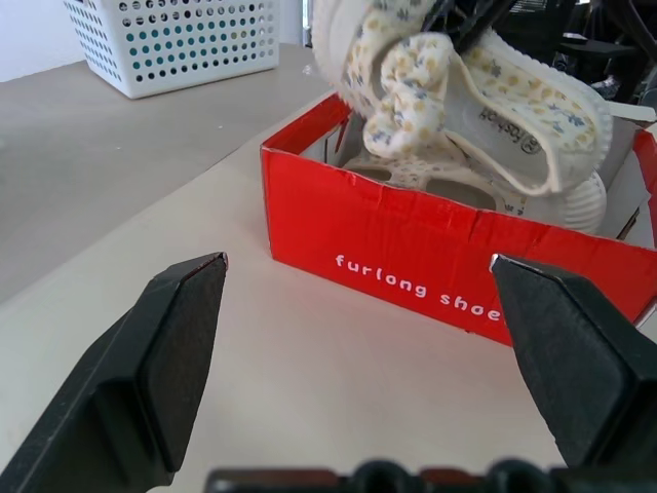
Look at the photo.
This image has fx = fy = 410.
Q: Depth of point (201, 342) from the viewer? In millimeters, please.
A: 84mm
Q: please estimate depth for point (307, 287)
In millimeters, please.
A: 245mm
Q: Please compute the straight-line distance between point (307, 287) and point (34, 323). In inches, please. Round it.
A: 6in
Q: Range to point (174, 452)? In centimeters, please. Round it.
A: 7cm
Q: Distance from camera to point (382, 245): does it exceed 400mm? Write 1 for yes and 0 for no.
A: 0
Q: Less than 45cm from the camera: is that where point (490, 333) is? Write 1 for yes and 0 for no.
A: 1
